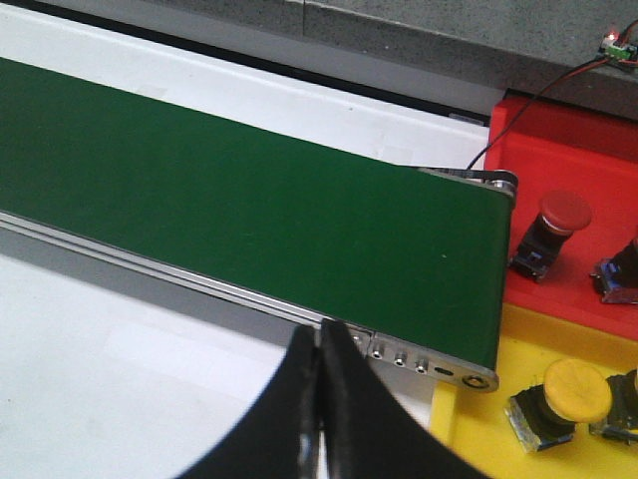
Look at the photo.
Prompt: Is the target, the yellow tray at 469,421, left or right of where the fingers are?
(1) right
(2) left
Response: 1

Prompt: Tell me the up/down offset of the large-looking yellow round button at 576,389 relative to the end effector's line of sight in the wrist image.
(1) up 11.6 cm
(2) down 11.6 cm
Response: 2

Prompt: How far forward until the jaws are level with the large-looking yellow round button at 576,389?
(1) 7.0 cm
(2) 27.3 cm
(3) 54.0 cm
(4) 13.8 cm
Response: 4

Prompt: how far is the yellow tray at 469,421 in front of gripper along the direction its pointing
(1) 39.5 cm
(2) 18.0 cm
Response: 2

Prompt: The red button at 565,210 closer than 20 cm to the fingertips?
(1) Yes
(2) No
Response: 2

